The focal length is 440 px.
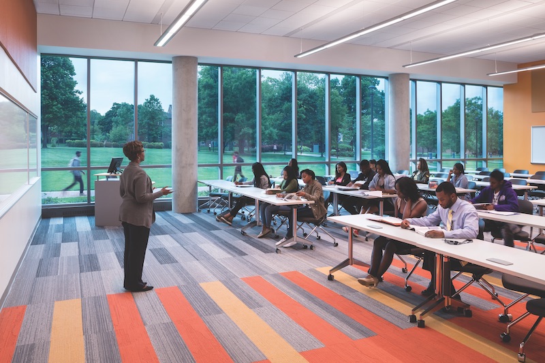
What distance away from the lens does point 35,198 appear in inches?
327

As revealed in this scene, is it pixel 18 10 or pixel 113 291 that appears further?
pixel 18 10

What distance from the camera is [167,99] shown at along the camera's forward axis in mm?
11109

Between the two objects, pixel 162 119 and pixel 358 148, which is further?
pixel 358 148

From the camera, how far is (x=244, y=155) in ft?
39.2

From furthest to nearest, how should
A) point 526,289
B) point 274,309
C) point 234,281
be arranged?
point 234,281 > point 274,309 > point 526,289

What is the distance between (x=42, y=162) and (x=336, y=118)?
26.1 feet

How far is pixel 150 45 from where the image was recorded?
32.5 ft

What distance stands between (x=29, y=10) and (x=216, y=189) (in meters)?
5.88

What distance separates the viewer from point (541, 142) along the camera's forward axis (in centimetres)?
1423

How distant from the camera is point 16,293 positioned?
4.88 meters

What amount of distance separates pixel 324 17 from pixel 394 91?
4626mm

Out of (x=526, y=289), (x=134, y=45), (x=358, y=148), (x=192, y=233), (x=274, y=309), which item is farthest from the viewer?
(x=358, y=148)

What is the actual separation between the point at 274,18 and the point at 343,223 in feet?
19.5

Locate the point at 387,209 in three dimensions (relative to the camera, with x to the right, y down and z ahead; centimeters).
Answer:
(213, 51, 806)

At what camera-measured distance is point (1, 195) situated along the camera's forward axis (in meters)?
4.43

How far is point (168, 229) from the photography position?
28.7ft

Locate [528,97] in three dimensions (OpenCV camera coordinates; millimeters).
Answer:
(8521, -2814, 14594)

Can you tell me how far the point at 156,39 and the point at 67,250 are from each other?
5.37 m

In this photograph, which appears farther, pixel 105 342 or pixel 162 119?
pixel 162 119

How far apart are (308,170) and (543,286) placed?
4.25 meters

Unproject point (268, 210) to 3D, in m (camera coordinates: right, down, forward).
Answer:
(-0.07, 0.51, 7.68)

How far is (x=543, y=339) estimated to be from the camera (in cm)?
366
